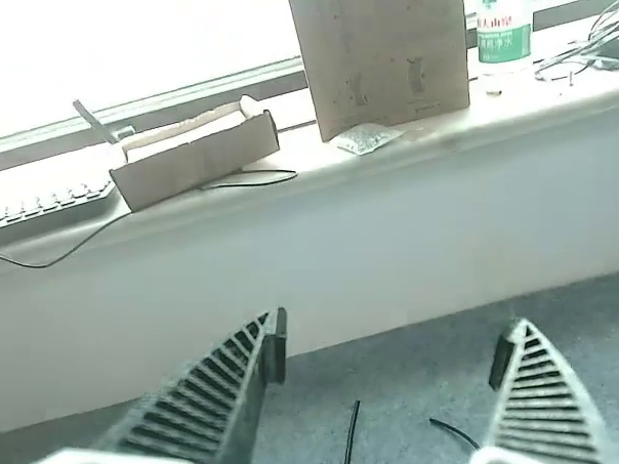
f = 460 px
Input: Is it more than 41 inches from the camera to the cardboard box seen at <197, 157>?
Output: No.
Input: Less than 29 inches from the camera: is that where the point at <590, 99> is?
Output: Yes.
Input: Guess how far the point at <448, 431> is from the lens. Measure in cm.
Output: 46.6 centimeters.
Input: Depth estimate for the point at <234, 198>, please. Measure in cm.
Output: 48.4 centimeters.
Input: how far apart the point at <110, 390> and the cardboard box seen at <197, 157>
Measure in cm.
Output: 37.8 centimeters.
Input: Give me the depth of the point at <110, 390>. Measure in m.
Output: 0.651 meters.
